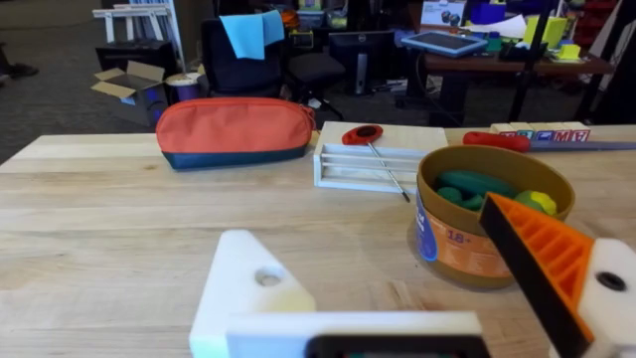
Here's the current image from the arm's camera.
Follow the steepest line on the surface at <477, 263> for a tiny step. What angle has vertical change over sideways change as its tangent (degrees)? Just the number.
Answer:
85
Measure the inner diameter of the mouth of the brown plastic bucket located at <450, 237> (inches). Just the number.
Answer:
5.1
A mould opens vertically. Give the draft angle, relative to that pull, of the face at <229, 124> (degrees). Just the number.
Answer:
26
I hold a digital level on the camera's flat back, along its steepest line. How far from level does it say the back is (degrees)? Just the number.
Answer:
57
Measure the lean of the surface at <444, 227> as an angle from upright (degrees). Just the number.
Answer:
2
